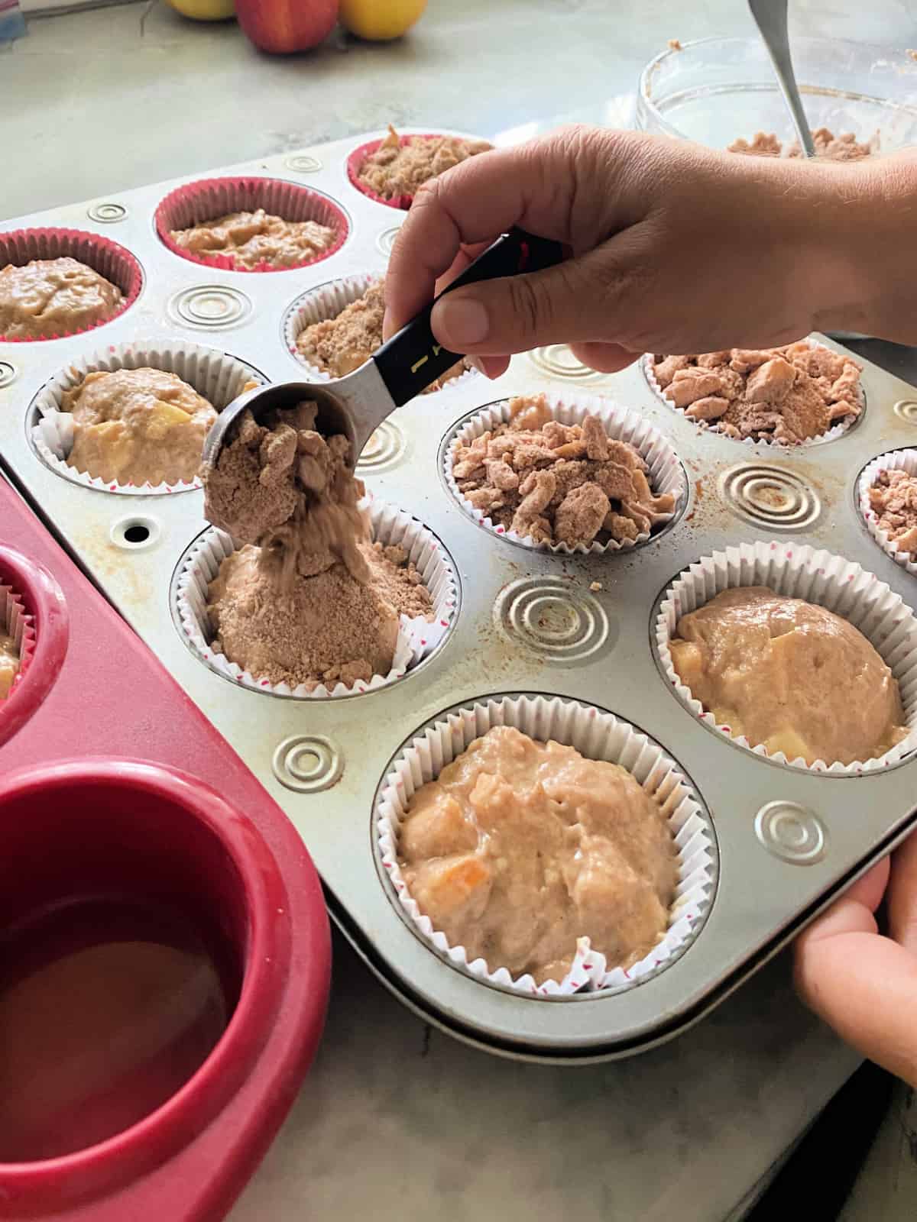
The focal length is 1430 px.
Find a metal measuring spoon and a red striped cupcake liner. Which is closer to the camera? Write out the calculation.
Metal measuring spoon: at (384, 364), depth ≈ 32.1 cm
Red striped cupcake liner: at (246, 201), depth ≈ 47.1 cm
Comparison: 32.1 < 47.1
Closer to the camera: metal measuring spoon
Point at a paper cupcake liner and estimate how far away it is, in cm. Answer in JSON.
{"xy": [591, 745], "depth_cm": 32.6}
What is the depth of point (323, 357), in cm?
41.1
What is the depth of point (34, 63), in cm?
54.4
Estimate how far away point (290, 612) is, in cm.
32.7
